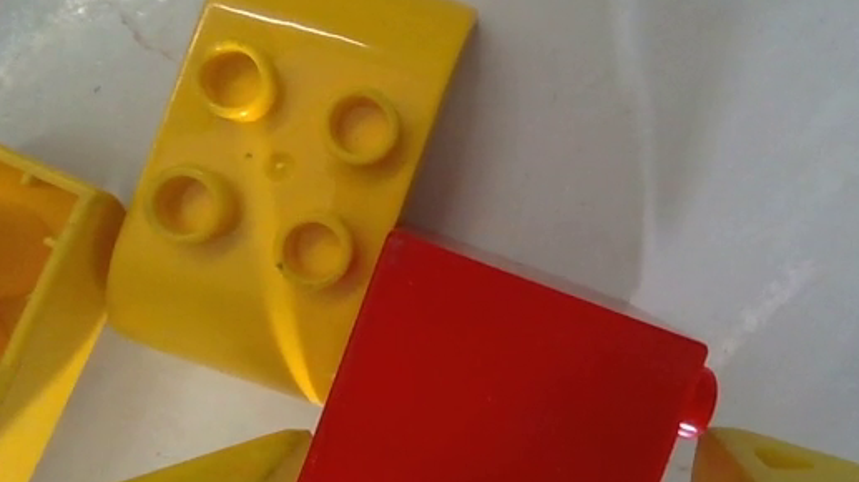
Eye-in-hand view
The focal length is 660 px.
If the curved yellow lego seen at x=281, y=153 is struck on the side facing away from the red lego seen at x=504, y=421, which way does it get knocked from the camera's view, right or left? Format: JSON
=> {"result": "right"}
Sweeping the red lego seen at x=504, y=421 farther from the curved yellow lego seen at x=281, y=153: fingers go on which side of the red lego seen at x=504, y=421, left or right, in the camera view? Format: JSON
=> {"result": "left"}
